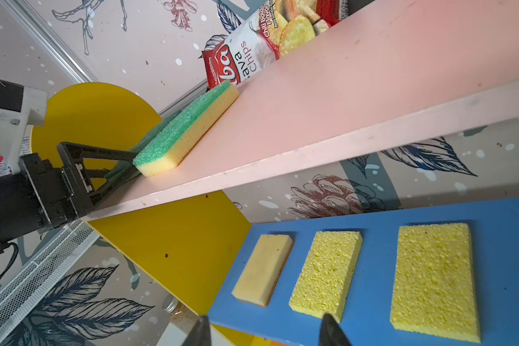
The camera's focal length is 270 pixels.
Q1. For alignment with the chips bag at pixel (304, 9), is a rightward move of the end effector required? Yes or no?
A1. yes

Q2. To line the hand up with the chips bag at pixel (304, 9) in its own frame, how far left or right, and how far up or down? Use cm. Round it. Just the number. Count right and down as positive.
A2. [5, -10]

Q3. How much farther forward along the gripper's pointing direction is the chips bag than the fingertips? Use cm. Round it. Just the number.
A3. 31

